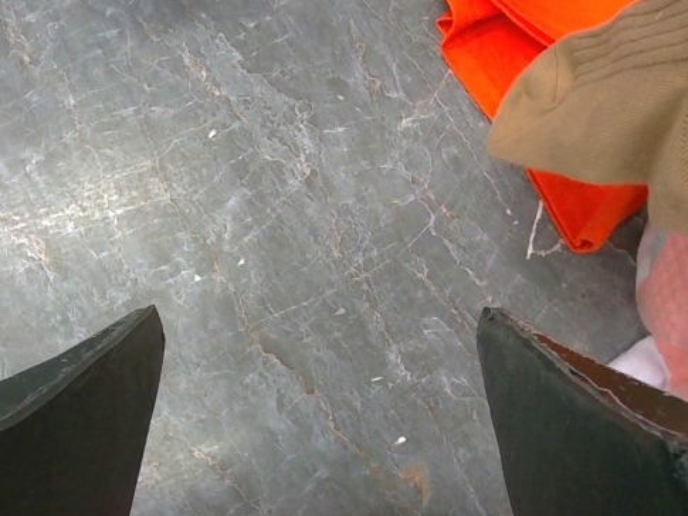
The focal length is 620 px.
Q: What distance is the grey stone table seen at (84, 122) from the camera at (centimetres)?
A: That's 32 centimetres.
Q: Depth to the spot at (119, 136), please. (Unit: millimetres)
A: Roughly 323 millimetres.
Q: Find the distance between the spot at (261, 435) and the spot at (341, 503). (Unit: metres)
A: My estimate is 0.05 metres.
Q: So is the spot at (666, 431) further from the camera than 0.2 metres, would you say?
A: no
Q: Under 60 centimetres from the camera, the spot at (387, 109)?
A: yes
